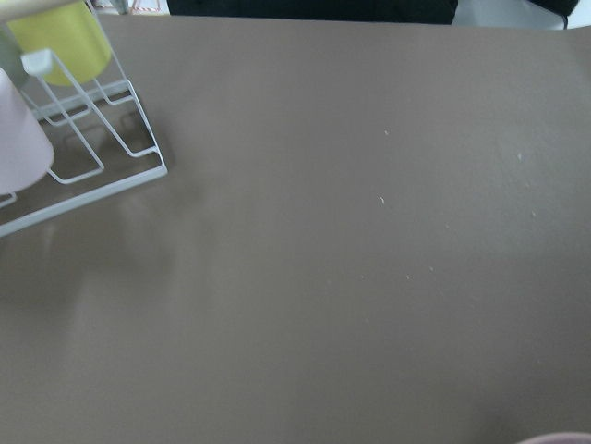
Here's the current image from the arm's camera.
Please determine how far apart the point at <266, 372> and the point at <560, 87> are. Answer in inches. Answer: 18.5
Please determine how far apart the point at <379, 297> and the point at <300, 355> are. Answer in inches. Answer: 3.5
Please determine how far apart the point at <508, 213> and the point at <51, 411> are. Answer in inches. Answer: 18.0
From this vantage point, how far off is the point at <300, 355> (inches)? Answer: 14.7
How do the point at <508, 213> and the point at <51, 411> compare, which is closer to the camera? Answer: point at <51, 411>
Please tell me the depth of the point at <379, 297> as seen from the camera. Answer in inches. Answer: 15.7
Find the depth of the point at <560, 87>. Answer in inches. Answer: 20.1
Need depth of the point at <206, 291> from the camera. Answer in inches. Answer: 15.6
